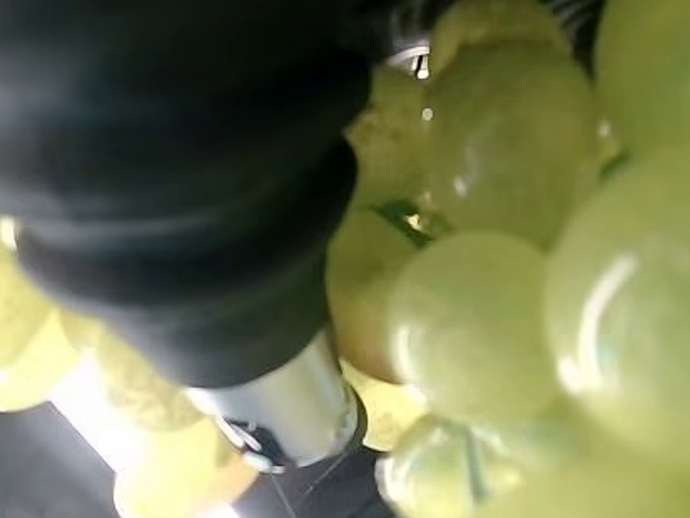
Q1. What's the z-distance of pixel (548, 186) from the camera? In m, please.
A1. 0.075m

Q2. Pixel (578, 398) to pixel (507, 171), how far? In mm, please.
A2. 34mm

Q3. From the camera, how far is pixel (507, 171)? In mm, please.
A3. 76mm

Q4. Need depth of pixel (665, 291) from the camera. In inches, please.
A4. 2.0in

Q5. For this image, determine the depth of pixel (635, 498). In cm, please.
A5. 5.2cm

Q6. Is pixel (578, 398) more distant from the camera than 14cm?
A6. No

